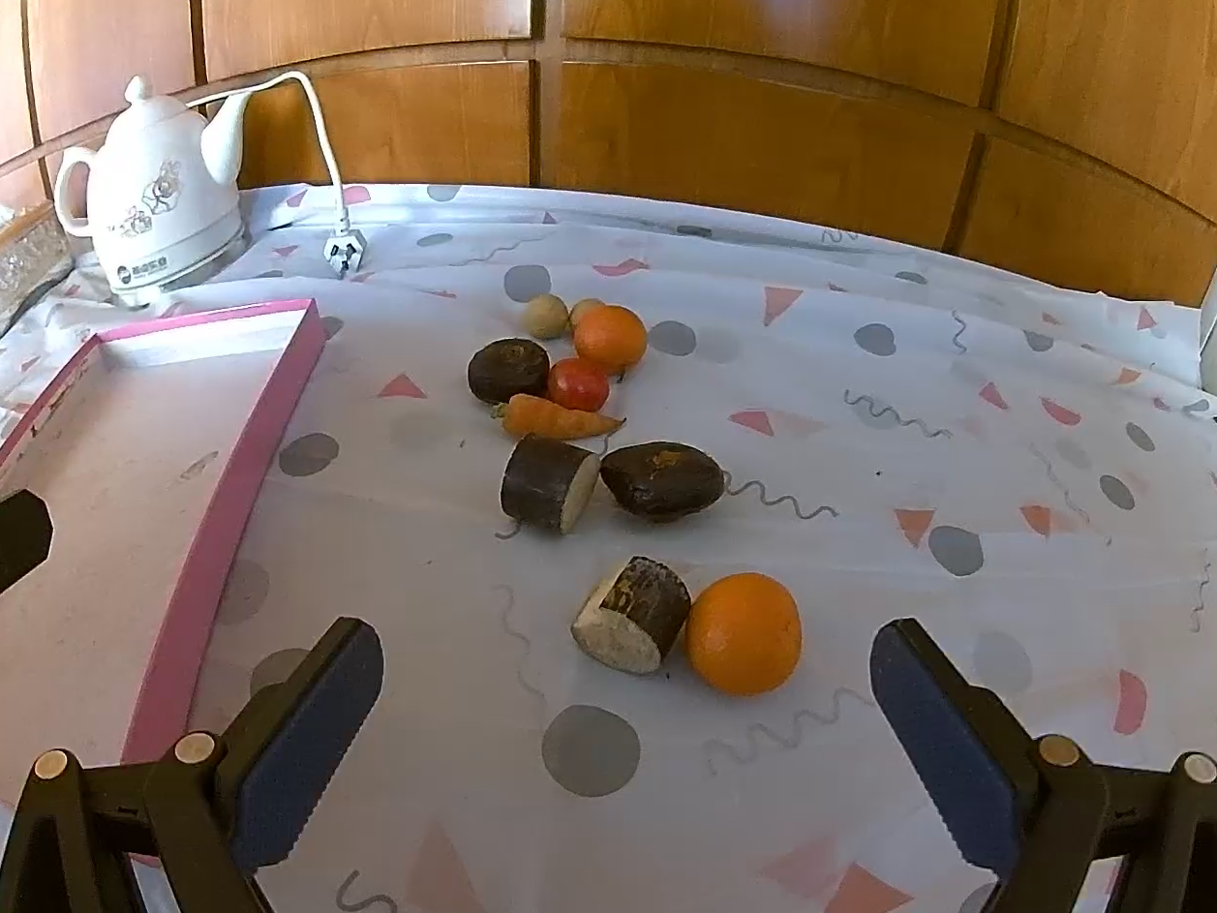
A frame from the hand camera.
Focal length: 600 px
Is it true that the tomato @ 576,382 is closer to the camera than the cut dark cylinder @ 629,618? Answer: no
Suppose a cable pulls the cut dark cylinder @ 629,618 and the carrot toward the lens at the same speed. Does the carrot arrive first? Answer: no
